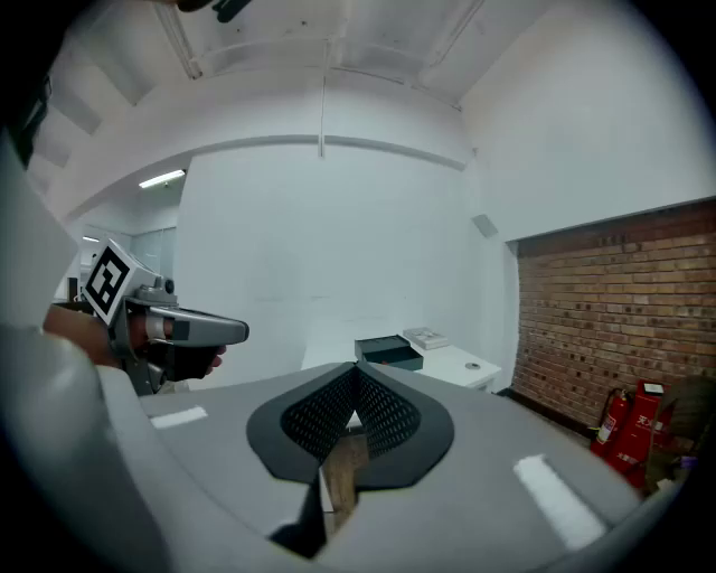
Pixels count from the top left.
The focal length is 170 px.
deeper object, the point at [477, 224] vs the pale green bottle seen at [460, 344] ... not in view
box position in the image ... [389, 353]
